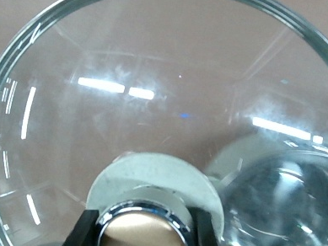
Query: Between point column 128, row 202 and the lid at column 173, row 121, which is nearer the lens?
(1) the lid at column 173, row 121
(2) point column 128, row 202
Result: (2) point column 128, row 202
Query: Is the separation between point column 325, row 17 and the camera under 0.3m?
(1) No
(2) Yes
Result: (1) No
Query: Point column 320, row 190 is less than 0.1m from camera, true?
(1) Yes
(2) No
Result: (2) No
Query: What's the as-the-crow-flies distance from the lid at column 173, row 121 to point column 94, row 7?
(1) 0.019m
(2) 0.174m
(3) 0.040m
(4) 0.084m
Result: (2) 0.174m
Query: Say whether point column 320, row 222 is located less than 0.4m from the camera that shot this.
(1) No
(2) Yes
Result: (2) Yes
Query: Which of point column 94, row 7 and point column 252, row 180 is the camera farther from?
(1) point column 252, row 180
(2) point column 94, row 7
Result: (2) point column 94, row 7
